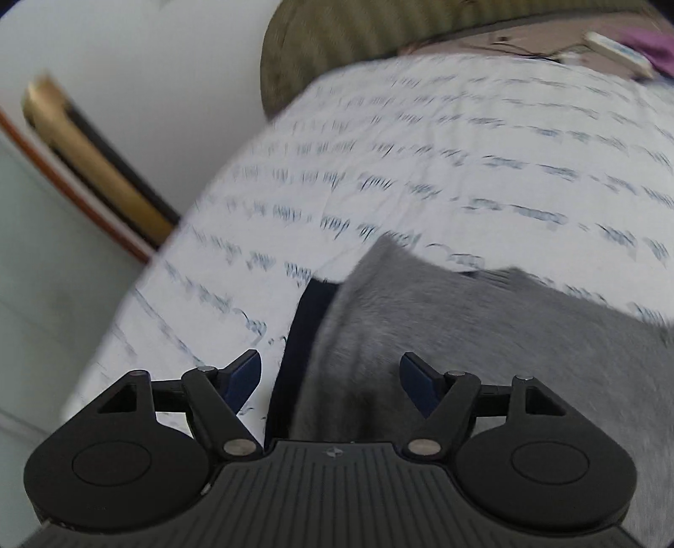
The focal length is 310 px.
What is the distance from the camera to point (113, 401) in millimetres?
65

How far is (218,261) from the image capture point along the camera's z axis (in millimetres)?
363

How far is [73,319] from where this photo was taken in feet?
2.305

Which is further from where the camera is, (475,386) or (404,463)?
(475,386)

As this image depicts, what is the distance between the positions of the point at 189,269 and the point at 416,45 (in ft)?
2.546

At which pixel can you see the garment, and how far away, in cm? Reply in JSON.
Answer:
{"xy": [463, 337], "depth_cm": 17.4}

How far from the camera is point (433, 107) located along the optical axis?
0.354 meters

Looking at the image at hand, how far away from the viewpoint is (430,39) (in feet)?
2.082

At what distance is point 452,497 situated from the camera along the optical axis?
44 mm

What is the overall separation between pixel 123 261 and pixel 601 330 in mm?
1271

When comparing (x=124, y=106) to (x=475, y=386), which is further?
(x=124, y=106)

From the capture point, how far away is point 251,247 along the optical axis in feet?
1.148

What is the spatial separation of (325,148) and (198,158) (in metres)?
0.562

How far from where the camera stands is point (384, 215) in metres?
0.294

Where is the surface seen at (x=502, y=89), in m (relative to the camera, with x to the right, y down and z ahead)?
(0.225, -0.261, 0.316)

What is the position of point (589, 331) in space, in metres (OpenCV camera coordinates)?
(0.151, 0.028, 0.138)

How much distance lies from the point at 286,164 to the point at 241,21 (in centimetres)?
52.7

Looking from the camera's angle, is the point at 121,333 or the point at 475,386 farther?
the point at 121,333
